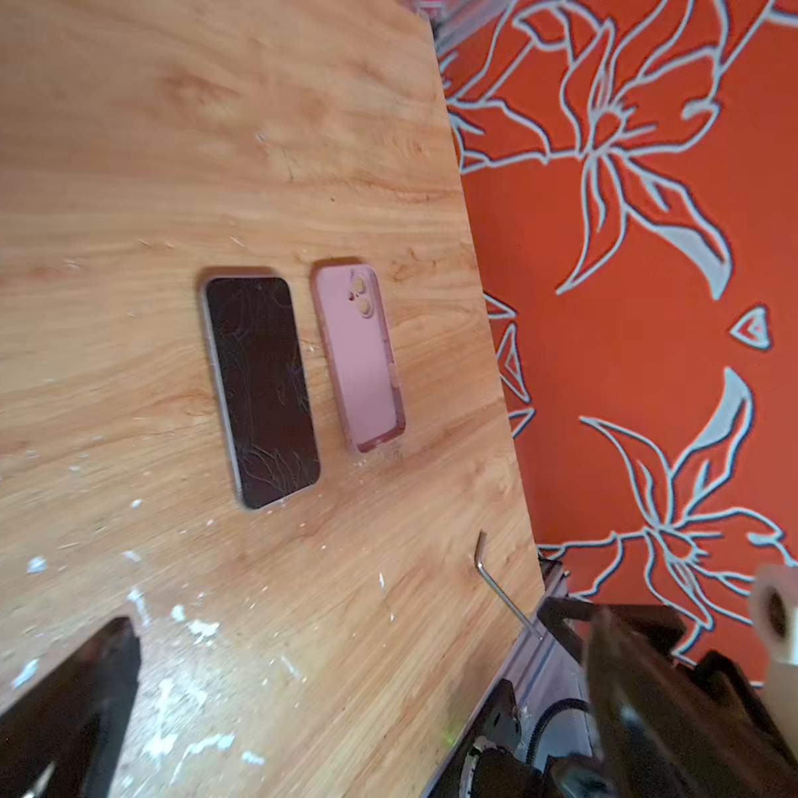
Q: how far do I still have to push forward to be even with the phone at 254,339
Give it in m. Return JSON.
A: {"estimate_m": 0.230}
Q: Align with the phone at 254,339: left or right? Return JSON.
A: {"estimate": "left"}
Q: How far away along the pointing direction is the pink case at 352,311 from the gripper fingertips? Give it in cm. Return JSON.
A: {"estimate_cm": 31.1}
